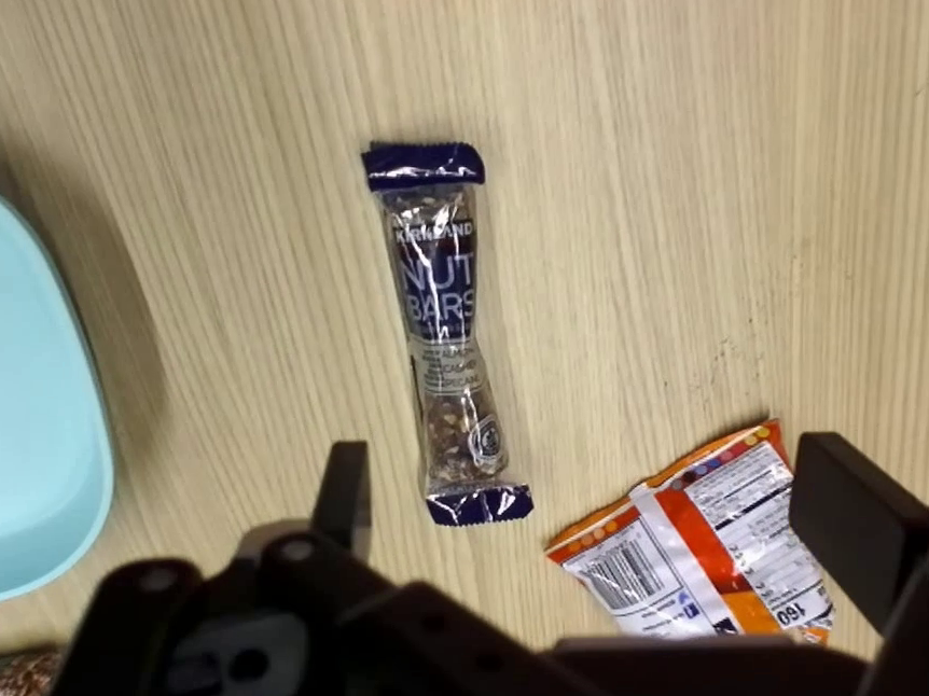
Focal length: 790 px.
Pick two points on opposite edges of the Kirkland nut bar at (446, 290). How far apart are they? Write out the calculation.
Physical size ~ 16.2 cm
Edge pixels: (420, 145), (488, 522)
Size in pixels = sqrt((488 - 420)**2 + (522 - 145)**2) = 383 px
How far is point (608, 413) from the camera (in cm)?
35.7
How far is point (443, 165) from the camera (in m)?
0.294
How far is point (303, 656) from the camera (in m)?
0.108
